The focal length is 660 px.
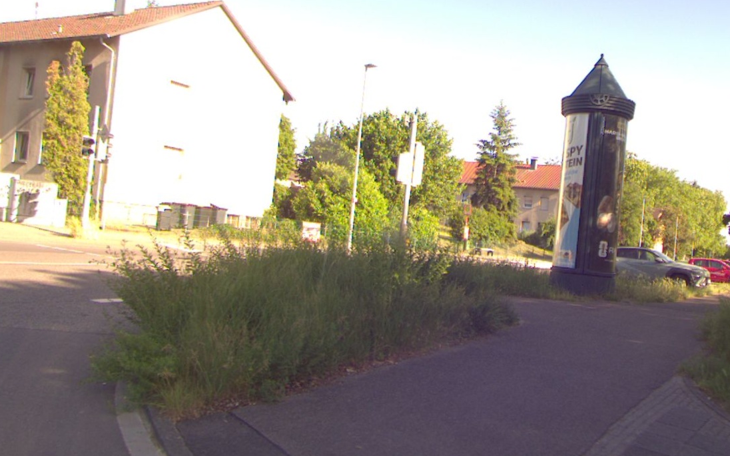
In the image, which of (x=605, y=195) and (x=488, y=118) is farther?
(x=488, y=118)

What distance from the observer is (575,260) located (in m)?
14.2

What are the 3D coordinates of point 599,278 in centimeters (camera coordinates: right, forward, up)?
(519, 1398, -108)

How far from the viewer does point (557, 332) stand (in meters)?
8.25

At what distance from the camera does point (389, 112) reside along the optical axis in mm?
37060

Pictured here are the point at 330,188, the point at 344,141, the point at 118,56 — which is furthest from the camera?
the point at 344,141

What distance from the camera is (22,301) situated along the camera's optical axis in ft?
30.1

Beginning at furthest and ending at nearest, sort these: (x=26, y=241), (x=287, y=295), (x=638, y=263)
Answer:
(x=638, y=263) > (x=26, y=241) > (x=287, y=295)

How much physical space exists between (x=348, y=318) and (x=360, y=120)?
111 feet

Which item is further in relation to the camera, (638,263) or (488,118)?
(488,118)

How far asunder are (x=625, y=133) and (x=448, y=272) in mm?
8247

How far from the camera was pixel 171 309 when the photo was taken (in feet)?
19.7

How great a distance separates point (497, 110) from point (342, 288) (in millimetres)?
48613

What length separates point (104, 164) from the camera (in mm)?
24248

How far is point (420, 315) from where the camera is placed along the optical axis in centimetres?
681

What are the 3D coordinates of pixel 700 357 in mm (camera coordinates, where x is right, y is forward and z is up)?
(3708, 6787, -1386)

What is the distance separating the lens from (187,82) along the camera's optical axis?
31.1 metres

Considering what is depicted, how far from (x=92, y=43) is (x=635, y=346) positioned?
1085 inches

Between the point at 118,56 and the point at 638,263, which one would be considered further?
the point at 118,56

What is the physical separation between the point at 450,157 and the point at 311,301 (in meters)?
33.8

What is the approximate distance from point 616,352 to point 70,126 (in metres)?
21.1

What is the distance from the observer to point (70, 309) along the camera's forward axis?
881 centimetres

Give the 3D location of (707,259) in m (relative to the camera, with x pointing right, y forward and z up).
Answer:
(20.34, 36.41, -1.83)
